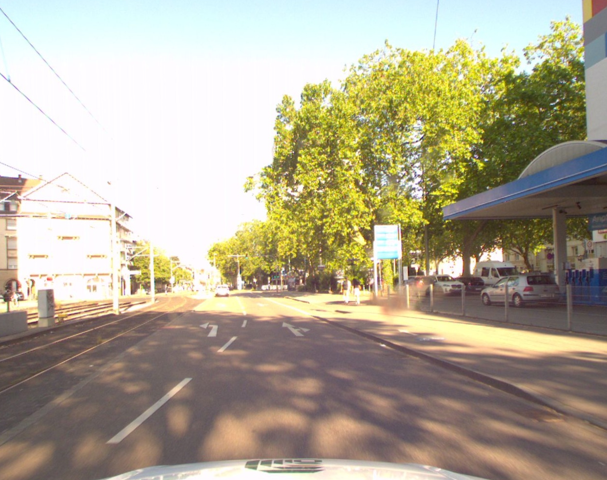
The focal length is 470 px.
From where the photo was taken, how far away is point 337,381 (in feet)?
22.9

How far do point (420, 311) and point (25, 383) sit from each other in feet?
46.7

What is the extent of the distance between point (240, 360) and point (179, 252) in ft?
199

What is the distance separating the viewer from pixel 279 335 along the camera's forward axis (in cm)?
1292

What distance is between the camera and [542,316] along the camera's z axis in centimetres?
1461

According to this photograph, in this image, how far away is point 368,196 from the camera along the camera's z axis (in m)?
46.1

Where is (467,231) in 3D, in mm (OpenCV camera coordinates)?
(15041, -640, 45124)

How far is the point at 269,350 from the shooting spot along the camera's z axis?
1009 centimetres

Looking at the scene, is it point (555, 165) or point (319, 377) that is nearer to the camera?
point (319, 377)

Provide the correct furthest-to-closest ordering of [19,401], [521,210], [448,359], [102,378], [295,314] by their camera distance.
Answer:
[521,210], [295,314], [448,359], [102,378], [19,401]

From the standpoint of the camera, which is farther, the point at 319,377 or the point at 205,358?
the point at 205,358

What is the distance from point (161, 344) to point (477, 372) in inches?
276

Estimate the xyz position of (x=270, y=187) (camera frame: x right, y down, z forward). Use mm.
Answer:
(-3063, -4486, 42082)

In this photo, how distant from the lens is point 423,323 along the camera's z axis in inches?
567

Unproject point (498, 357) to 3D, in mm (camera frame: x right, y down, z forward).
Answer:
(3363, 2027, 8295)

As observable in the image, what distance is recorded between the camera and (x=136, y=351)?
977 cm

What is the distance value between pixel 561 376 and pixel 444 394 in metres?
1.82

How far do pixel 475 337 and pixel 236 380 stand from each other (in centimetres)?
616

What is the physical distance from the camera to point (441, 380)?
7103 millimetres

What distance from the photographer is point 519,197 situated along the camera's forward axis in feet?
62.8

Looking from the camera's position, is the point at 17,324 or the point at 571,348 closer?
the point at 571,348

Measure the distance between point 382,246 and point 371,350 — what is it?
671 inches

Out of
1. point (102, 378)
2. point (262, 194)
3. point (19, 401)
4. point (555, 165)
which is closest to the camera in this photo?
point (19, 401)
